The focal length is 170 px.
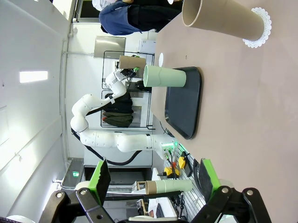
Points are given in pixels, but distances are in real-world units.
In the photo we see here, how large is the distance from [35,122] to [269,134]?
303.5cm

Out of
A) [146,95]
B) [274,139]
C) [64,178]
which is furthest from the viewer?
[146,95]

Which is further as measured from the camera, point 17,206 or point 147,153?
point 147,153

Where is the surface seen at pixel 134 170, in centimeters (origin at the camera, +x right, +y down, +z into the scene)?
(-44.1, 161.5, 474.3)

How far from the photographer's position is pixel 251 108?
31.4cm

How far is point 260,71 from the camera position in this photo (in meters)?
0.28

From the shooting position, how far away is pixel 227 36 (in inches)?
14.88

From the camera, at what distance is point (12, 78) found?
64.16 inches

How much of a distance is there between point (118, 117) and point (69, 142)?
151.1cm

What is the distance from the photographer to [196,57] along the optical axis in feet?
1.83

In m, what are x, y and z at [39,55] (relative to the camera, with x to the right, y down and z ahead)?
(-1.855, -1.012, 2.296)

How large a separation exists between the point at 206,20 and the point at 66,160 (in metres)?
4.58

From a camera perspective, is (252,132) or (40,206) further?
(40,206)

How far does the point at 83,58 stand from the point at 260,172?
4096mm

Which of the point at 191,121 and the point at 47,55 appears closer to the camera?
the point at 191,121

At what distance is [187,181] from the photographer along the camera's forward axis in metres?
0.86

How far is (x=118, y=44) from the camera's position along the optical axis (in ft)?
12.32

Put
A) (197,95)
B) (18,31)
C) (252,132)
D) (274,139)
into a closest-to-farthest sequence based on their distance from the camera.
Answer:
1. (274,139)
2. (252,132)
3. (197,95)
4. (18,31)

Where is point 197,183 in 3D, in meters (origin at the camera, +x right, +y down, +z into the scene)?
(0.241, 0.347, 0.795)

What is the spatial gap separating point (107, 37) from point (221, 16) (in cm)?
397.8

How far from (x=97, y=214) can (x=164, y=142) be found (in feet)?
3.44

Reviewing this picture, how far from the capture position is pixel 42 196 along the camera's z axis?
2.44 meters

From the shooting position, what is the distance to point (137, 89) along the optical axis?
174.31 inches
